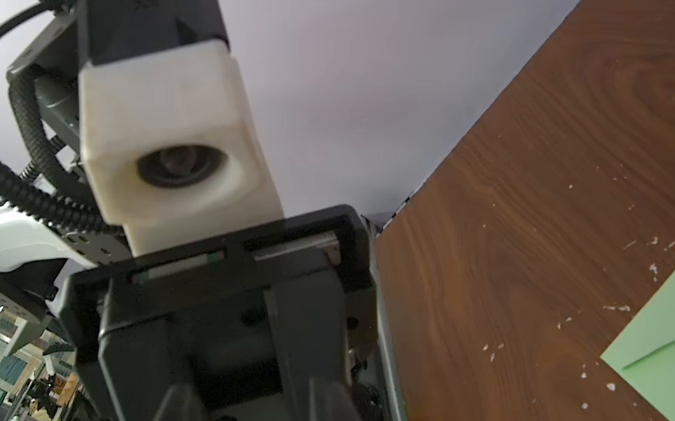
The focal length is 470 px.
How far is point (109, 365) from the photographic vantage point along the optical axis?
0.129 metres

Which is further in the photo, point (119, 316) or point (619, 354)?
point (619, 354)

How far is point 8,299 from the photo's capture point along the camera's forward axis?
38.5 cm

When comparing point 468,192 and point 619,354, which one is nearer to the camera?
point 619,354

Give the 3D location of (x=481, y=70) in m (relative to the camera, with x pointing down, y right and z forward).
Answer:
(-0.181, 0.188, 0.670)

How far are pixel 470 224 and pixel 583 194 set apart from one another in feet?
0.490

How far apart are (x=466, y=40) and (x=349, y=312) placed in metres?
0.569

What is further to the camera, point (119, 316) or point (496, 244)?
point (496, 244)

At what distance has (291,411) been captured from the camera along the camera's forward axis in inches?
5.17

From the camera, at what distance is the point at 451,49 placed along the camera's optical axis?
0.651 meters

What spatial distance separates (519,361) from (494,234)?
14.8 centimetres

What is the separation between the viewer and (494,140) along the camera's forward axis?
67.7 cm

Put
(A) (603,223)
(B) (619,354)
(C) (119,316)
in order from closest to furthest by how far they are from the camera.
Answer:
(C) (119,316), (B) (619,354), (A) (603,223)

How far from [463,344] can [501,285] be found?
0.225 feet

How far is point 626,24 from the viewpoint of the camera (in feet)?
1.846

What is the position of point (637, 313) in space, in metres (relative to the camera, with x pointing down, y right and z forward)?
(0.064, 0.206, 0.396)

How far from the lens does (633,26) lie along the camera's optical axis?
1.812ft

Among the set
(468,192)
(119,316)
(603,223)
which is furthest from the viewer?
(468,192)

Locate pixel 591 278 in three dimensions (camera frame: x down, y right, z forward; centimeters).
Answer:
(4.7, 19.9, 44.2)

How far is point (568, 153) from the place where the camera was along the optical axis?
1.771 feet

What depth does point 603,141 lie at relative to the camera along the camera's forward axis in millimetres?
506

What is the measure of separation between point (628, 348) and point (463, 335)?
6.62 inches

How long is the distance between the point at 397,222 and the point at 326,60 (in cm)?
28.5
